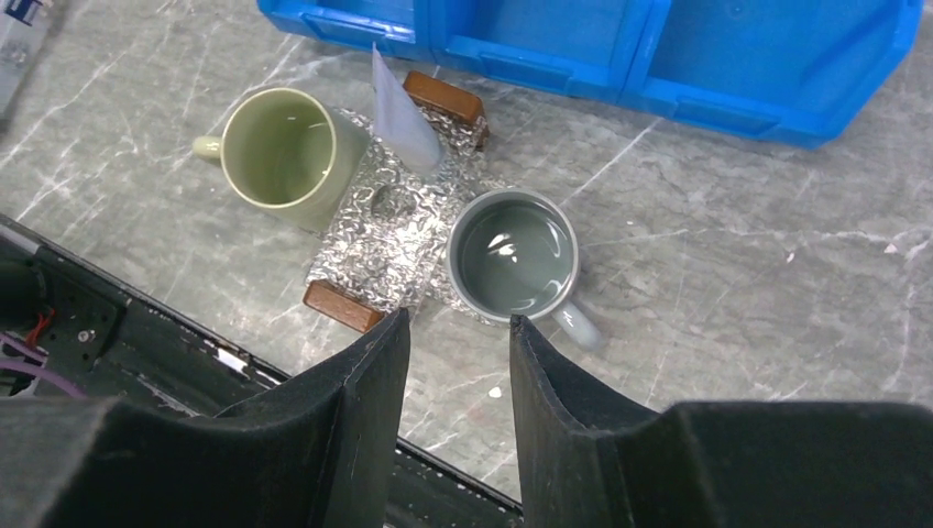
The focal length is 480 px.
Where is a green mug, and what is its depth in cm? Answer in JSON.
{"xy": [281, 147], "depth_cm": 41.0}
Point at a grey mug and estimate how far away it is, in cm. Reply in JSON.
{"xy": [515, 255], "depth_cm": 40.5}
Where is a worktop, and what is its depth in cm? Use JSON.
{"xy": [747, 285], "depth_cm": 38.5}
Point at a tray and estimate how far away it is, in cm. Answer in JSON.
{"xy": [391, 246], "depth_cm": 35.7}
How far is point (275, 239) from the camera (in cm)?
43.9
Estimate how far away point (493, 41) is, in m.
0.42
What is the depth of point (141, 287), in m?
0.45
